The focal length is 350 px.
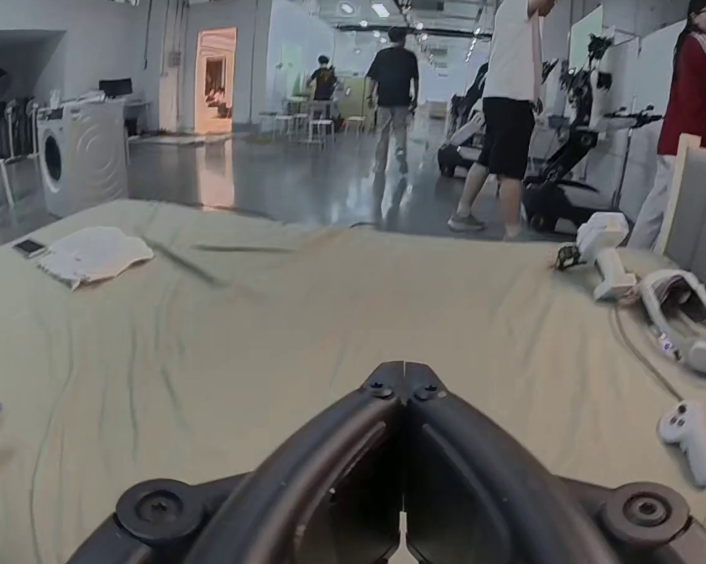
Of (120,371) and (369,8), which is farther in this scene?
(369,8)

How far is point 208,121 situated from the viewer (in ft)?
21.020

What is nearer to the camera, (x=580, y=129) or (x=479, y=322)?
(x=479, y=322)

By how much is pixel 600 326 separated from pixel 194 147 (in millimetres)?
5656

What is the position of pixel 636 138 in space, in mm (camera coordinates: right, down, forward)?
(2471, -1166, 2198)

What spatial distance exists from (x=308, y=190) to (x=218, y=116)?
15.834 feet

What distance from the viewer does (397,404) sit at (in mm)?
91

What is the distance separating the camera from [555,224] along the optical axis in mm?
2180

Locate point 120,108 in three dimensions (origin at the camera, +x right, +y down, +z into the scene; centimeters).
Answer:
(-178.0, -115.1, 205.0)

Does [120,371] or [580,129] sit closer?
[120,371]

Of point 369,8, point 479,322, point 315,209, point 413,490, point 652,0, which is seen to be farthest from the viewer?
point 369,8

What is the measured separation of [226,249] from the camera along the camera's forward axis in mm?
821

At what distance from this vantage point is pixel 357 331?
571 mm

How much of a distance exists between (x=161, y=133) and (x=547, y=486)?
7.668 m

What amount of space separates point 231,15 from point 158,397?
24.730ft

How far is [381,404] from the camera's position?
0.090 metres

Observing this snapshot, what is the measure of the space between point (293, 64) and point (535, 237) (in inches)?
244.38

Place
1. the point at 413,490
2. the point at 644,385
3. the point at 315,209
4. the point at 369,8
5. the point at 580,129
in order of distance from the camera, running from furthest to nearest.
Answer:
the point at 369,8 > the point at 315,209 > the point at 580,129 > the point at 644,385 > the point at 413,490

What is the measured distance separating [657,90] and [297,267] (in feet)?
9.804

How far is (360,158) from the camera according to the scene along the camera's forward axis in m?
4.363

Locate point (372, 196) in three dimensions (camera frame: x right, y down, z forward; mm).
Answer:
(164, -726, 2958)

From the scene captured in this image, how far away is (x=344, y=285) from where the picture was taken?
0.698 m

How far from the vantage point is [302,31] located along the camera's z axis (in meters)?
5.862
